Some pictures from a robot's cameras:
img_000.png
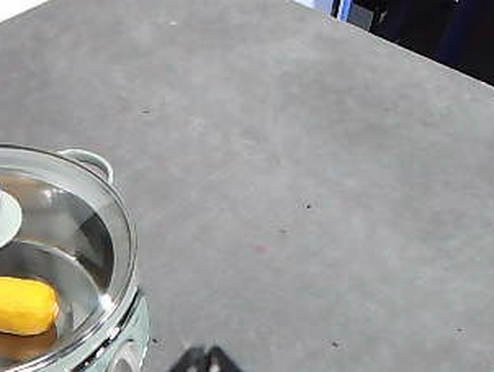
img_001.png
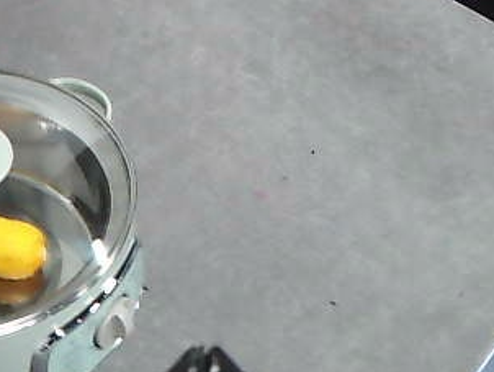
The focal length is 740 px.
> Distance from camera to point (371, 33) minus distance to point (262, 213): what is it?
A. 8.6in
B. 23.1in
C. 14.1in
A. 8.6in
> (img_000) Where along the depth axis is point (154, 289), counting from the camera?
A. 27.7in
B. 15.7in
A. 27.7in
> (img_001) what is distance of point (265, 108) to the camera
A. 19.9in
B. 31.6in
B. 31.6in
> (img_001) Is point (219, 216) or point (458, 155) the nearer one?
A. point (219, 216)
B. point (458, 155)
A. point (219, 216)
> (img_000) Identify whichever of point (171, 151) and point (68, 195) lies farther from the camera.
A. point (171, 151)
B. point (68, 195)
A. point (171, 151)
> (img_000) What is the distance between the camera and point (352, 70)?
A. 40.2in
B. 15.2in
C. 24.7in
A. 40.2in
